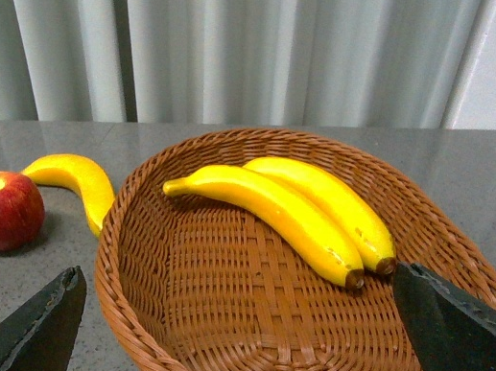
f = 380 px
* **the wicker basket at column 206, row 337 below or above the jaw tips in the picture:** below
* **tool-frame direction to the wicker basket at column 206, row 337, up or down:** down
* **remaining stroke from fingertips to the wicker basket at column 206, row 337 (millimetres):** 96
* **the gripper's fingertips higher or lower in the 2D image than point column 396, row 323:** higher
